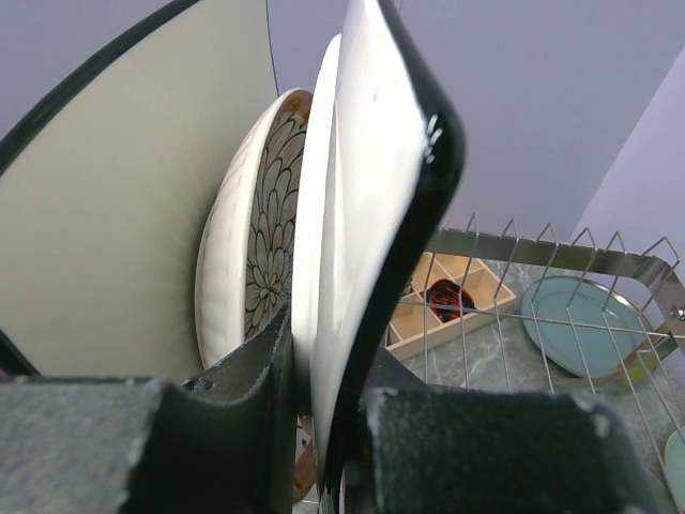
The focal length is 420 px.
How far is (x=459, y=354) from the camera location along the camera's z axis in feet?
2.28

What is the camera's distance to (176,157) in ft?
0.51

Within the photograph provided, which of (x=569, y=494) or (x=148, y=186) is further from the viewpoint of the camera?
(x=148, y=186)

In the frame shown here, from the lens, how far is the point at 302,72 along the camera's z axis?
0.51 meters

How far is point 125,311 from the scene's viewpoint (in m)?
0.13

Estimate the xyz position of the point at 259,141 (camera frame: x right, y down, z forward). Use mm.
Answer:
(-29, -43, 151)

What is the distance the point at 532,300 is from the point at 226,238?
70.6cm

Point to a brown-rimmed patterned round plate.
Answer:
(262, 246)

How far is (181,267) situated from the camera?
6.56 inches

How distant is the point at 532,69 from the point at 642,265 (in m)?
0.37

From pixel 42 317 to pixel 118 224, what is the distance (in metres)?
0.04

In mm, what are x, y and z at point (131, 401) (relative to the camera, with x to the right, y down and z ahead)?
(-17, 11, 33)

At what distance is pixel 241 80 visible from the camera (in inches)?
8.01

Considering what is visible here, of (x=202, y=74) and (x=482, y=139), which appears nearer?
(x=202, y=74)

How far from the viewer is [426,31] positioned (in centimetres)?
51.7

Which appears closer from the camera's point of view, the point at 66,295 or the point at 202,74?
the point at 66,295

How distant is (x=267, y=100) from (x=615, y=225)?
2.599ft

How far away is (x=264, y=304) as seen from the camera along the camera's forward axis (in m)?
0.21
